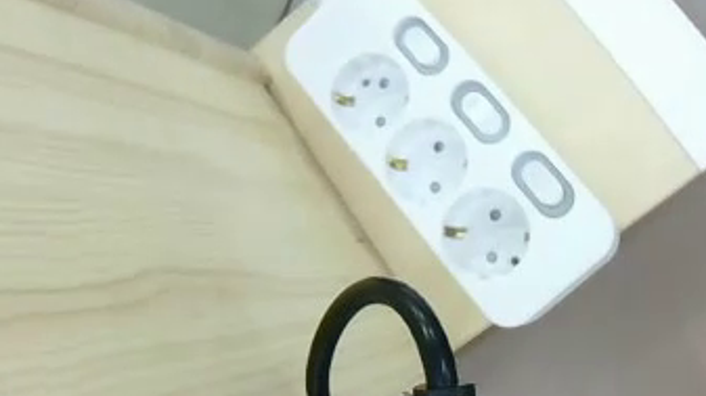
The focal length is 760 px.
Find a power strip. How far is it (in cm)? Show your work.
Position in the image: (457, 147)
Edges: (389, 194), (506, 96)
Span in the image = √((506 − 389)² + (194 − 96)²) = 153 px
True span ≈ 6.9 cm
Depth = focal length × true span ÷ span in the image = 760 × 6.9 ÷ 153 = 34.3 cm
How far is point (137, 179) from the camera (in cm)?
23.0
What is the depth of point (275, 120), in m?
0.38
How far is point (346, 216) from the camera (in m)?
0.38
